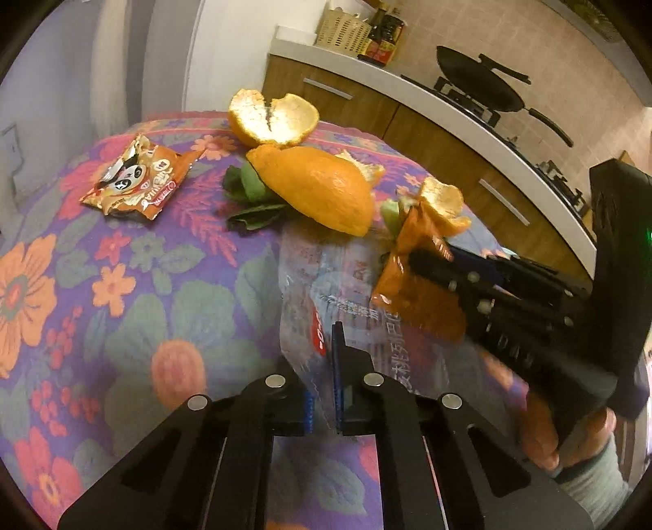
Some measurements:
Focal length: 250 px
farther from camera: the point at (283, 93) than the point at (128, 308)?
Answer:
yes
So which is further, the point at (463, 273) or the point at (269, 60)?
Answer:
the point at (269, 60)
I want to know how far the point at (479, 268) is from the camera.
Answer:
around 0.141 meters
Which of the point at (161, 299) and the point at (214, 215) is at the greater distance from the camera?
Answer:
the point at (214, 215)
